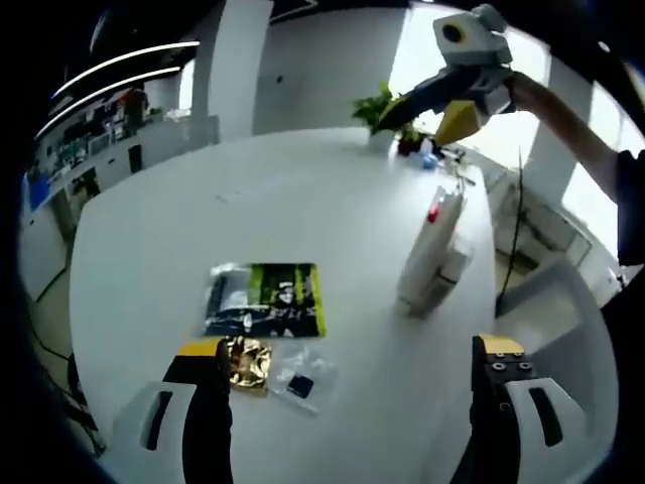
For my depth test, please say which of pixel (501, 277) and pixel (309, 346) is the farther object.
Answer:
pixel (501, 277)
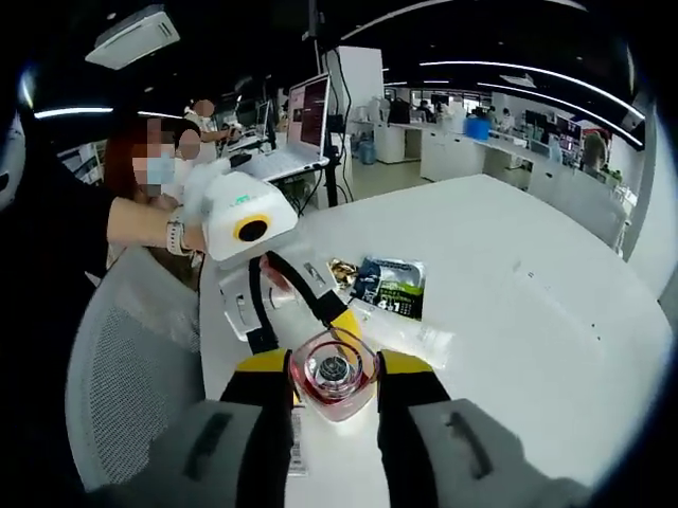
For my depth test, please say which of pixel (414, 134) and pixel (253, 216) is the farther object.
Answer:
pixel (414, 134)
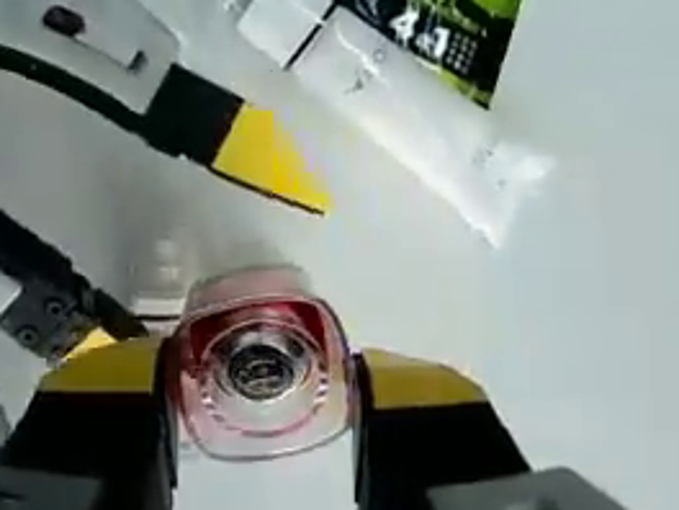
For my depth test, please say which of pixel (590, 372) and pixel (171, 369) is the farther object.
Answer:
pixel (590, 372)
